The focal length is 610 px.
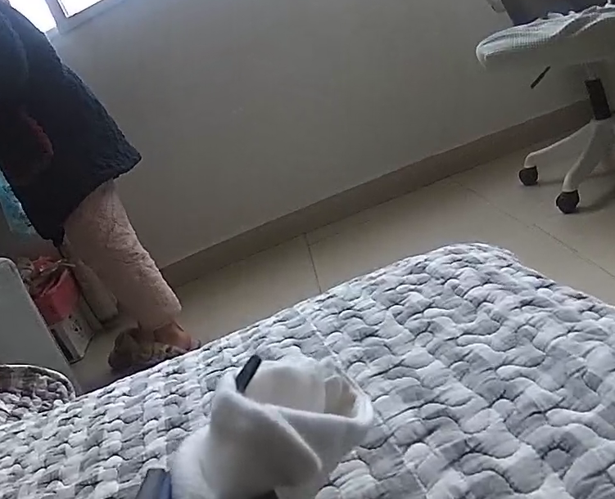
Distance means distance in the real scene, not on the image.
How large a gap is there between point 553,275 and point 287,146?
120.4 cm

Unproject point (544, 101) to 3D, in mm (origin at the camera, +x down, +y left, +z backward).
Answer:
(-597, -941, -2221)

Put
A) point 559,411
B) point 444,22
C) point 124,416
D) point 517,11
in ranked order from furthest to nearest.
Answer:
point 444,22 → point 517,11 → point 124,416 → point 559,411

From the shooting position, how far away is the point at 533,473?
231 millimetres

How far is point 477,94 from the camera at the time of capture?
7.243ft

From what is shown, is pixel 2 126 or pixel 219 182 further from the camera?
pixel 219 182

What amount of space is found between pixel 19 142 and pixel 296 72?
109.3 cm

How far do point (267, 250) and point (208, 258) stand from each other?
226mm

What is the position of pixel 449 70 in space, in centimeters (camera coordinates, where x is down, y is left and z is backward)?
(-67.5, -54.4, -218.4)

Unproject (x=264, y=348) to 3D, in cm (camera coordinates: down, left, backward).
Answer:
(7.3, 3.1, -44.6)

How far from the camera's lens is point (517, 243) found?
1500 mm

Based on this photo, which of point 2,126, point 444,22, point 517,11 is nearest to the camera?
point 2,126

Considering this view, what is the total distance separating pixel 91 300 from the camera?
2.169 m

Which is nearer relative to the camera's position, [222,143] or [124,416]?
[124,416]

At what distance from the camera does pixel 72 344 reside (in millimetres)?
1984

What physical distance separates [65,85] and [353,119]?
1108mm

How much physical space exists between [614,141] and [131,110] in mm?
1634

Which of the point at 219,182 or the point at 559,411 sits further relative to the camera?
the point at 219,182

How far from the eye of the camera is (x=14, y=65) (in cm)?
130.7

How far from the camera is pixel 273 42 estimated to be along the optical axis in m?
2.130

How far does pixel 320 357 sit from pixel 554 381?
6.64 inches

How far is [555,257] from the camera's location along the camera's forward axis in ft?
4.425

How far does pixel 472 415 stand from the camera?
0.285 metres
